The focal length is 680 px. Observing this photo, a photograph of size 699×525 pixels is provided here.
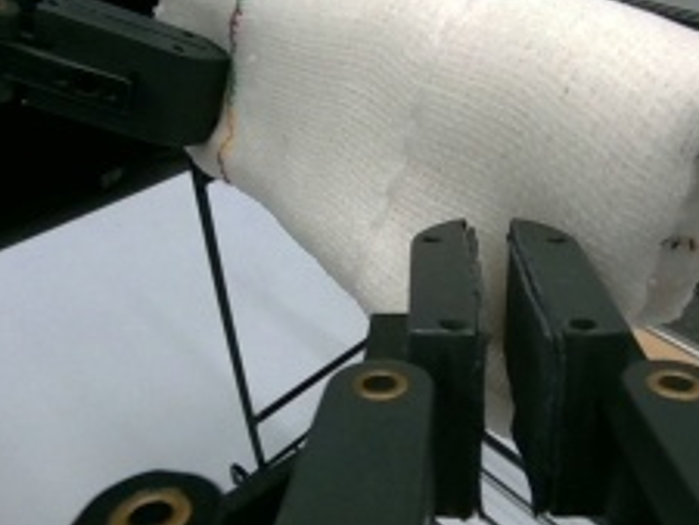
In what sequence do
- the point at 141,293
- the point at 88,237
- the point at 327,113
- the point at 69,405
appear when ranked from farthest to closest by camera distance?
the point at 88,237 > the point at 141,293 > the point at 69,405 > the point at 327,113

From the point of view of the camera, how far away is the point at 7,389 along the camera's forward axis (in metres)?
0.428

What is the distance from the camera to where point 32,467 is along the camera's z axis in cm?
38.4

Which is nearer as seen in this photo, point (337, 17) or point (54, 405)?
point (337, 17)

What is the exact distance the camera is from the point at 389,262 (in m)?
0.123

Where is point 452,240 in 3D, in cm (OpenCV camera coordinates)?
(1.5, -0.3, 9.8)

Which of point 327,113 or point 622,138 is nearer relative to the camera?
point 622,138

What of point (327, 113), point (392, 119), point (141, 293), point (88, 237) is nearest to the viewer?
point (392, 119)

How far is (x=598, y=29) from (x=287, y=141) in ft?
0.254

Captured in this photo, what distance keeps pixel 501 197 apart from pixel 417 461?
2.16 inches

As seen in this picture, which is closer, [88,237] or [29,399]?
[29,399]

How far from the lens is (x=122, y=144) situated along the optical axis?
5.560 ft

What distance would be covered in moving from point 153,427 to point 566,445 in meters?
0.358

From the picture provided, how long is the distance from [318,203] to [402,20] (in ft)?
0.142

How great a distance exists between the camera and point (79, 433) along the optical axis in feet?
1.310

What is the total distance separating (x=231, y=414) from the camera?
400mm

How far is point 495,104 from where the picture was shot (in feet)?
0.326

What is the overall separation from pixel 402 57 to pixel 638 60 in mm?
44

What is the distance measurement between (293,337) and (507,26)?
360 millimetres

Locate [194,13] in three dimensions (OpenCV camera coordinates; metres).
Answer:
(-0.037, -0.060, 0.165)

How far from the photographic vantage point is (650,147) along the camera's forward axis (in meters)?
0.098

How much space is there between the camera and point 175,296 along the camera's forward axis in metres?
0.484

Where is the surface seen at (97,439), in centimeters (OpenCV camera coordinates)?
(-13.6, 9.7, 39.4)
